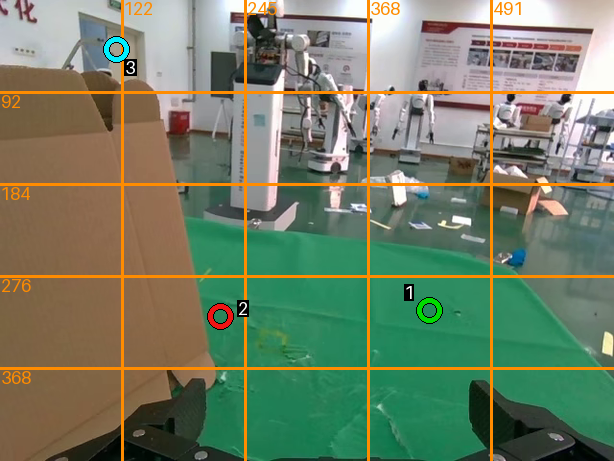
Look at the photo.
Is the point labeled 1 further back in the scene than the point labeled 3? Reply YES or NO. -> NO
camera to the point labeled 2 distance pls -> approx. 0.51 metres
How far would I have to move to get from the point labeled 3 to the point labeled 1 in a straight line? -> approx. 6.07 metres
